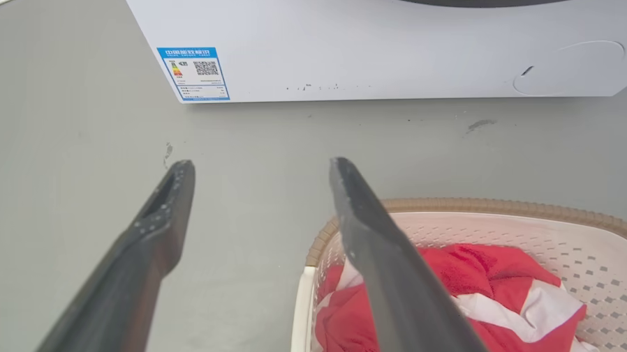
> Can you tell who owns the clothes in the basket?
No, I can't tell from the photo who owns them.
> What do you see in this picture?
My two dark gripper fingers are above a grey surface, with a pale basket holding red and white fabric at the lower right and a white appliance bearing a blue-edged label at the top.
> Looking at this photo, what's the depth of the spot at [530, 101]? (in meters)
0.545
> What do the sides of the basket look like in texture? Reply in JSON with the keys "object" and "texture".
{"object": "basket", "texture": "perforated with many small holes"}
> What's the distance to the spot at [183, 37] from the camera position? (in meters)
0.364
